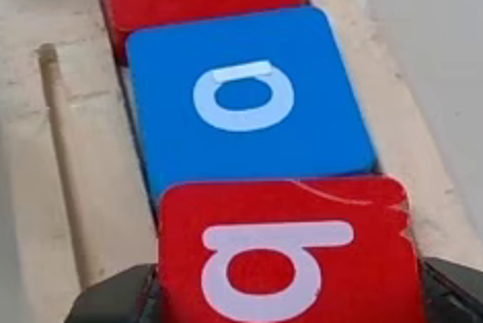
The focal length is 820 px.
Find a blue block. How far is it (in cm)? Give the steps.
Location: (243, 97)
Edge pixels: (136, 118), (349, 87)
Size in the image = sqrt((349 - 136)**2 + (118 - 87)**2) = 215 px
Real size ~ 2.9 cm
Distance from the camera = focal length * real size / size in the image = 820 * 2.9 / 215 = 11.1 cm
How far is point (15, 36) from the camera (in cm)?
12.3
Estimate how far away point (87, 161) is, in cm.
11.2
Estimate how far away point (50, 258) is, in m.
0.103
